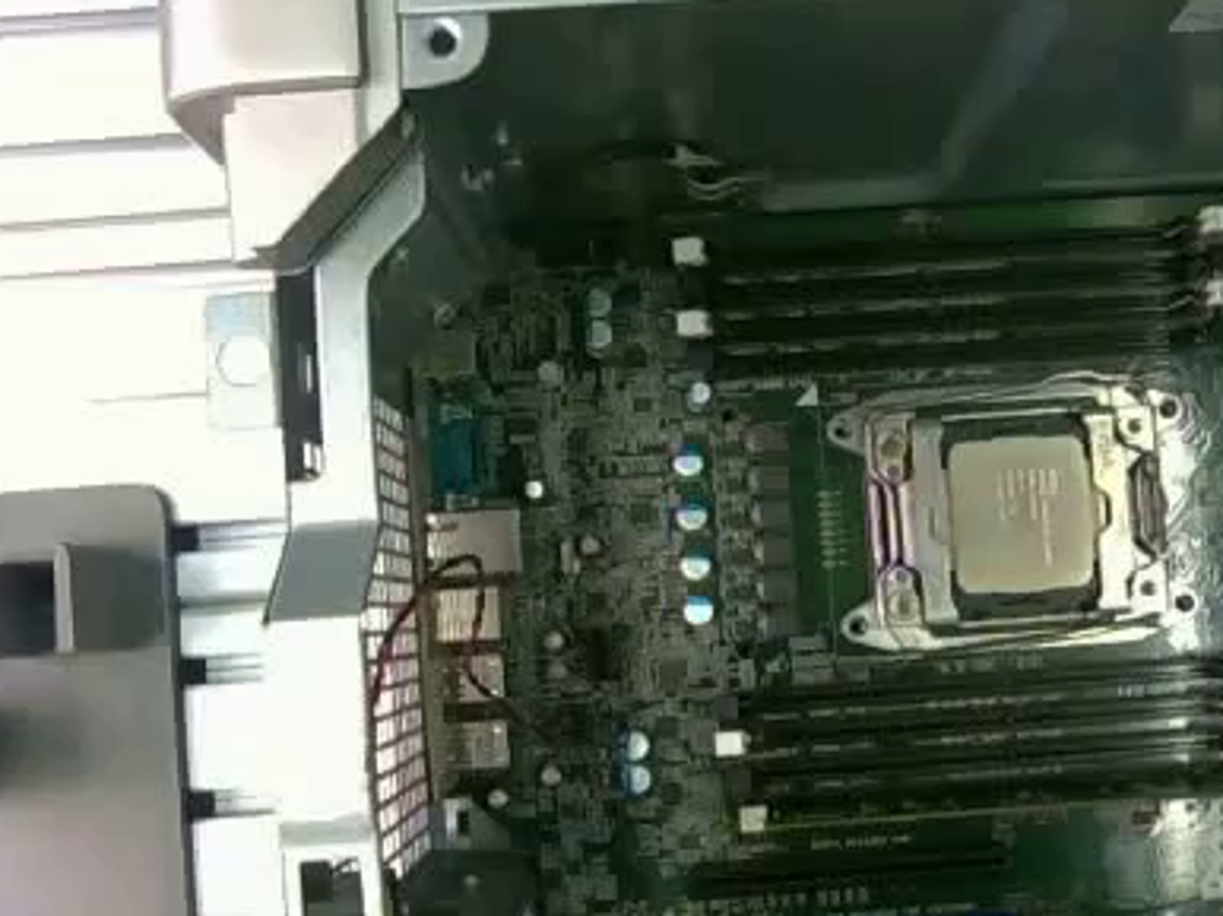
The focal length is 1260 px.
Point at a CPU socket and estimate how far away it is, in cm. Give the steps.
Pixel: (1018, 505)
Edges: (868, 521), (1165, 504)
Apparent size = sqrt((1165 - 868)^2 + (521 - 504)^2) = 297 px
True size ≈ 8.5 cm
Distance from the camera = focal length * true size / apparent size = 1260 * 8.5 / 297 = 36.1 cm
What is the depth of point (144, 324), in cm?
37.5
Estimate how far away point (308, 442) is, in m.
0.22
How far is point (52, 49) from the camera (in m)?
0.38
